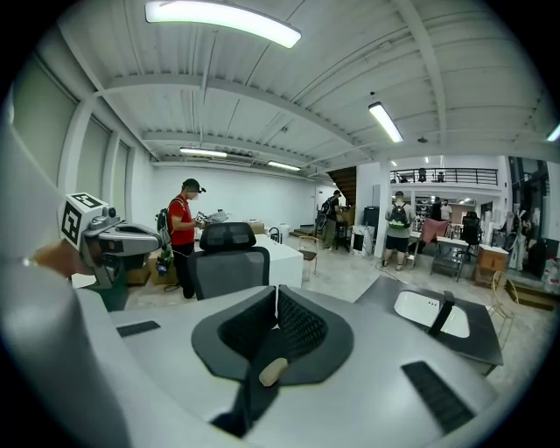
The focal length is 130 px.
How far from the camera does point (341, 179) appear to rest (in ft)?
16.207

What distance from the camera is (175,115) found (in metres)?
1.723

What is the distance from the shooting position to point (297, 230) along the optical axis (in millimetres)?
5967

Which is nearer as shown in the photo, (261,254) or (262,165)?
(261,254)

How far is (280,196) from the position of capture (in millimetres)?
5509

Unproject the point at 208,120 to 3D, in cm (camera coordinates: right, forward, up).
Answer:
(-140.7, 208.6, 204.0)

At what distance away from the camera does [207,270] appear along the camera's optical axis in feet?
2.392

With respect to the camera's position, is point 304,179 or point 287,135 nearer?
point 287,135

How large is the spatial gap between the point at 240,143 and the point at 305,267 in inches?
132.45

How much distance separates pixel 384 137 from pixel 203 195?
542.7cm

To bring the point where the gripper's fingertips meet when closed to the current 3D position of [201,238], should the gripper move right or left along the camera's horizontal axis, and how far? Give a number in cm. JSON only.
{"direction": "left", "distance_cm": 46.9}

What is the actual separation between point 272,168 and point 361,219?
3.755 metres

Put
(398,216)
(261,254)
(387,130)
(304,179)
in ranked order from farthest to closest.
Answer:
(304,179) > (398,216) > (387,130) > (261,254)

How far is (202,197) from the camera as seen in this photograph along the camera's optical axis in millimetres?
4119

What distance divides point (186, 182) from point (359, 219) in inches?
177.33

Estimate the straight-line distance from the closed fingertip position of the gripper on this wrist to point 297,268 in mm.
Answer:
1827

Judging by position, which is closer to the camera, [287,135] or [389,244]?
[389,244]

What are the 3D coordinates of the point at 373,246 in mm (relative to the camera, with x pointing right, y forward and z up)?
(2735, 3344, -709)

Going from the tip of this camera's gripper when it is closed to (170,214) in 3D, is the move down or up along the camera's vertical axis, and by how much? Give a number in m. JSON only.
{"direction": "up", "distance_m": 0.128}

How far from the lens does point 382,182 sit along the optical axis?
2909mm

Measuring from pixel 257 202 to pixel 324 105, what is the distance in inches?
153.80

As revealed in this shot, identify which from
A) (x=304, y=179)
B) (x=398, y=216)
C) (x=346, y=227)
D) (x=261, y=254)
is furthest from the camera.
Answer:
(x=304, y=179)

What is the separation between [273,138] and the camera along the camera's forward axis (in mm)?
3005

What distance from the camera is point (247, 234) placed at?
2.866 feet

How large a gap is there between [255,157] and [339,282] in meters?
4.231

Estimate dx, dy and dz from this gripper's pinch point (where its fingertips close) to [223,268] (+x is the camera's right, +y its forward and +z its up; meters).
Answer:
(-0.341, 0.666, -0.238)

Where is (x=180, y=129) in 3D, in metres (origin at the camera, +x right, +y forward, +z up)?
(-2.231, 2.233, 2.093)
